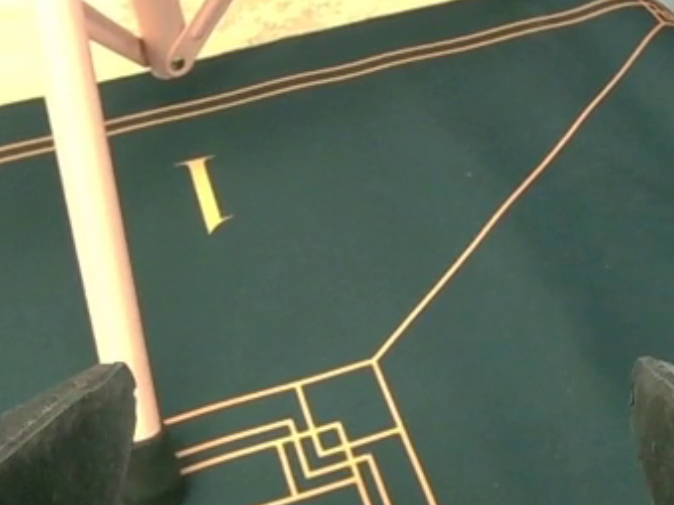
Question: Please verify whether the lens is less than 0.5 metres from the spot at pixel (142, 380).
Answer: yes

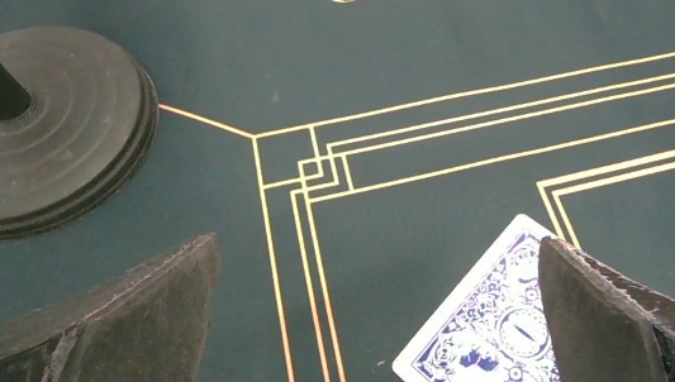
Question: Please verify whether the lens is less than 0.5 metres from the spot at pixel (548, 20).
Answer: yes

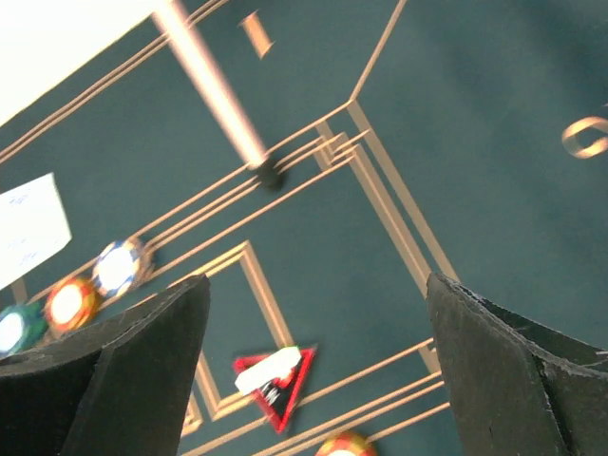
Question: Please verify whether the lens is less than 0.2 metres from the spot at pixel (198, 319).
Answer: yes

